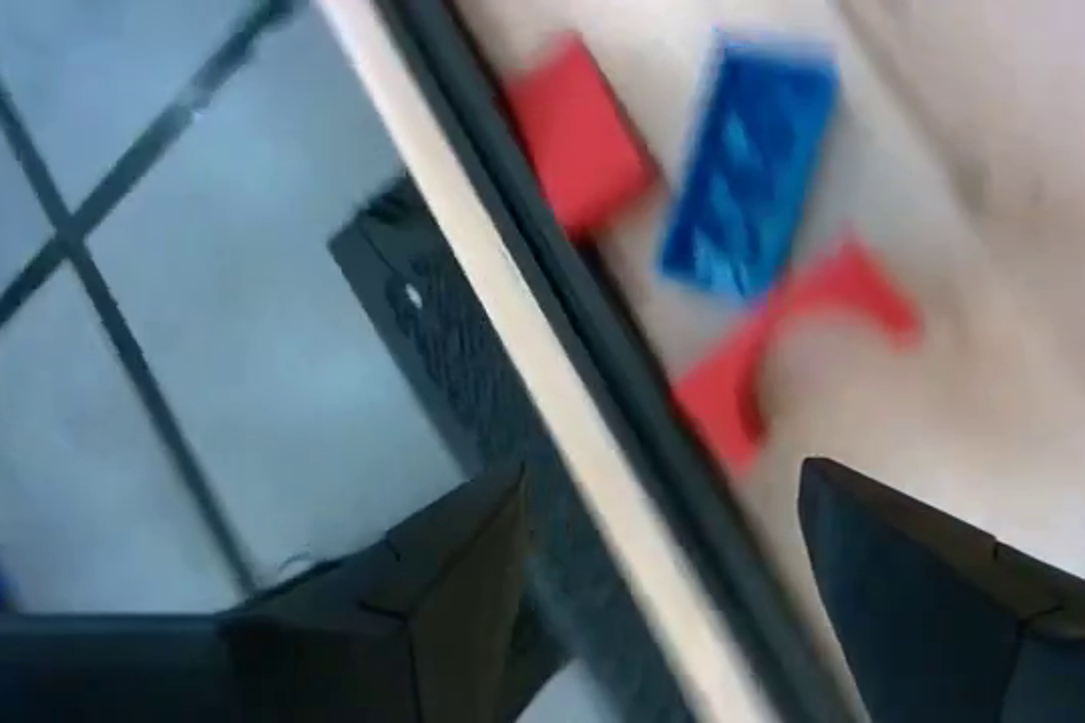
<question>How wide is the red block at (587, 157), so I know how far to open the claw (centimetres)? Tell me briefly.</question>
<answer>The physical width of the red block at (587, 157) comes out to 3.1 cm.</answer>
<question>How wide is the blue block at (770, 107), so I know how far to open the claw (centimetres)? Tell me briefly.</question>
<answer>The physical width of the blue block at (770, 107) comes out to 3.1 cm.</answer>
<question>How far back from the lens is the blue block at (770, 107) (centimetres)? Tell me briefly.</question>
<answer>Looking through the camera, the blue block at (770, 107) is about 16.7 cm away.</answer>
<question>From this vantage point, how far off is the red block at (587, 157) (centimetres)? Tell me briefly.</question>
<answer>The z-distance from the camera to the red block at (587, 157) is 18.7 cm.</answer>
